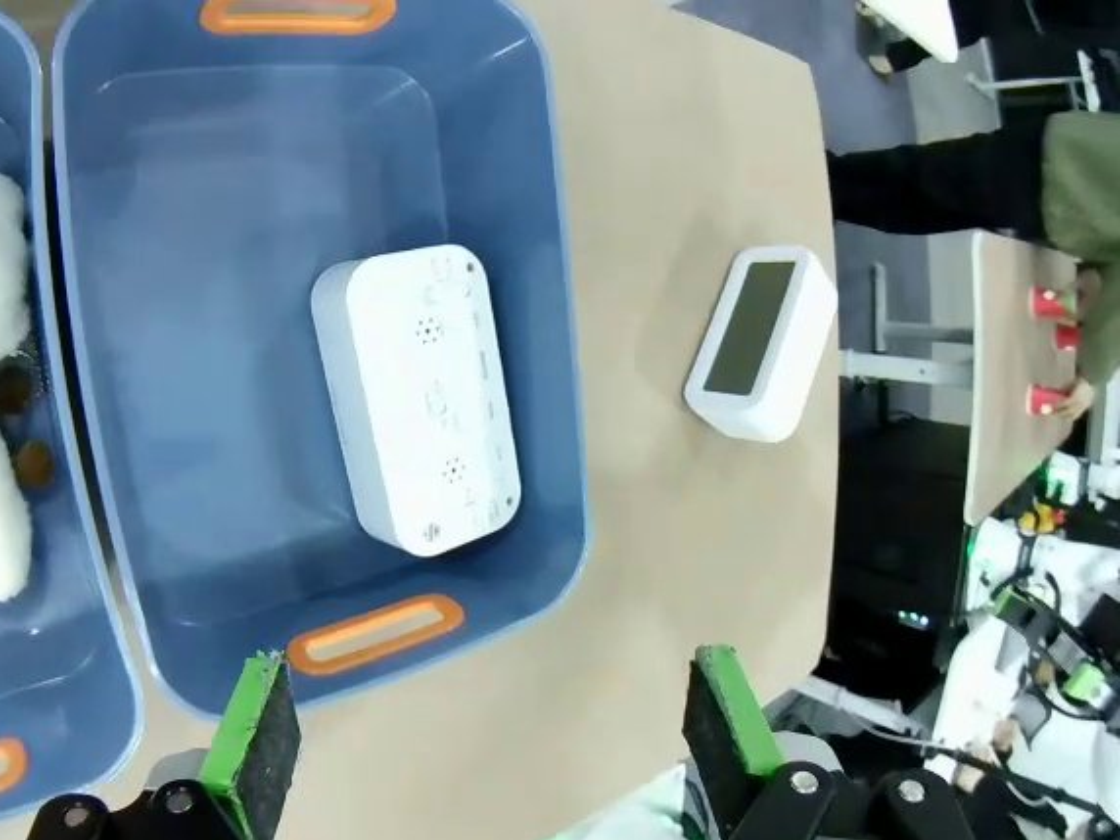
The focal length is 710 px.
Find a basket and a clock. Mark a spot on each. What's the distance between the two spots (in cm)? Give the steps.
Basket: at (513, 235), depth ≈ 31.7 cm
Clock: at (425, 402), depth ≈ 31.1 cm
Gap in the image plane ≈ 8.8 cm
Depth gap = 31.7 - 31.1 = 0.6 cm
Total distance = √(gap in the image plane² + depth gap²) = √(8.8² + 0.6²) = 8.8 cm
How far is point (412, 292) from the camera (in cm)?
29.9
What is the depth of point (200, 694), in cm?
24.9
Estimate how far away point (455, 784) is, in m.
0.432
